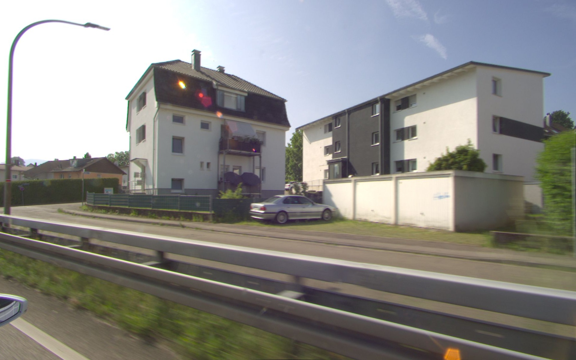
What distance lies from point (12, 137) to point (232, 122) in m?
17.9

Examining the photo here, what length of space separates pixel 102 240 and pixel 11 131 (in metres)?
6.29

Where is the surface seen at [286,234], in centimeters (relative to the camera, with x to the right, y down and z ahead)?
(-6, 191, 1193)

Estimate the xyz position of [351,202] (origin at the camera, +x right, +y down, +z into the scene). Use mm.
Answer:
(3718, 954, 17351)

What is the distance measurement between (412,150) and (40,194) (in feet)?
144

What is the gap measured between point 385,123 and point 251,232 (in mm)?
20009

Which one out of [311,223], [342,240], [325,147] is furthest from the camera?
[325,147]

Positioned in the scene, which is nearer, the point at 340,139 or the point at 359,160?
the point at 359,160

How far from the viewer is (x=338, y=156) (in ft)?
109

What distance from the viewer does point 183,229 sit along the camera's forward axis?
13.4 metres

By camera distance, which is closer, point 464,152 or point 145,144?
point 464,152

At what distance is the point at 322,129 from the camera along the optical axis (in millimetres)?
37901

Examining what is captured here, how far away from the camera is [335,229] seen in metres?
12.9

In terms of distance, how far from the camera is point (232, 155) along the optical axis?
83.8ft

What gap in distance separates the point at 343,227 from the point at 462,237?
4.83 metres

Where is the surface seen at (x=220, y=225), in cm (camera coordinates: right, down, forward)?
(-333, 189, 1456)

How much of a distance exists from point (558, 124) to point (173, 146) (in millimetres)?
69189

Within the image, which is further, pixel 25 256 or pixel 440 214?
pixel 440 214

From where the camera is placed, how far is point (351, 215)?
17.3 m

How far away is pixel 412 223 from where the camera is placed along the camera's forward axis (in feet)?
44.9

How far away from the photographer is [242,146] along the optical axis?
24063mm

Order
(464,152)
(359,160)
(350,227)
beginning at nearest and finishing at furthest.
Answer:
(350,227), (464,152), (359,160)

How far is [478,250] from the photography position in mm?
8995
